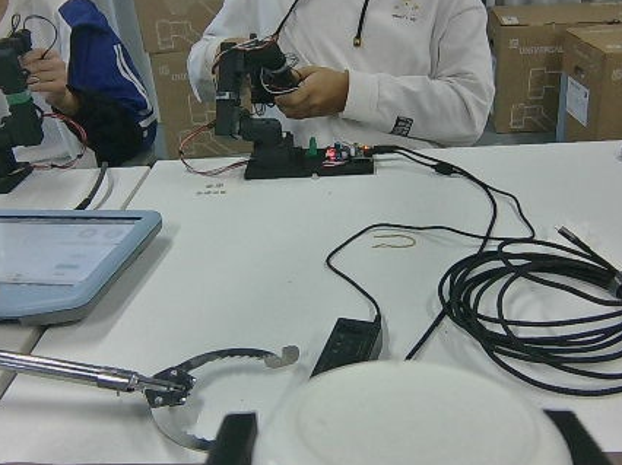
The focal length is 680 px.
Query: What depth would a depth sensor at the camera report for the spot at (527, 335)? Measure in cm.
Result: approx. 65.6 centimetres
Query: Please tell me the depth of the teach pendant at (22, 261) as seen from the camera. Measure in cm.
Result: approx. 81.4 centimetres
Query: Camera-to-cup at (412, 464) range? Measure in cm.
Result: approx. 11.5 centimetres
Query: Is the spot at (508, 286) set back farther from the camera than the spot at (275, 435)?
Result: yes
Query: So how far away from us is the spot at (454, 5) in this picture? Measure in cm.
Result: approx. 128.2 centimetres
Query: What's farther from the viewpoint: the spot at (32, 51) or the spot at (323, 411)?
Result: the spot at (32, 51)
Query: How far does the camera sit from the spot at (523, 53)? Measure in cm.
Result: approx. 272.7 centimetres
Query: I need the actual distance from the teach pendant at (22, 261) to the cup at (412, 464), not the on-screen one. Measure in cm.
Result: approx. 78.2 centimetres
